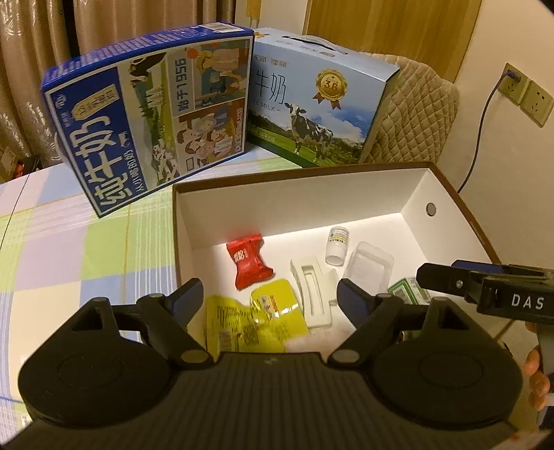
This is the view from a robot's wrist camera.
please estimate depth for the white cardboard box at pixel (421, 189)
Close to 34.9 centimeters.

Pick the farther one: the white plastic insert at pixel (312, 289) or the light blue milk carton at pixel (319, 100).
It would be the light blue milk carton.

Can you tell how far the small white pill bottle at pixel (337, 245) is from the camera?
The small white pill bottle at pixel (337, 245) sits about 32.8 centimeters away.

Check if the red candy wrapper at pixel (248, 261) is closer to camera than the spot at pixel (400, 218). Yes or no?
Yes.

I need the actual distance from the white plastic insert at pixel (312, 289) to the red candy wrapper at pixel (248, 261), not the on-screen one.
Approximately 8.2 centimeters.

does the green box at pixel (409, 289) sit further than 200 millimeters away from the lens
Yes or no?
Yes.

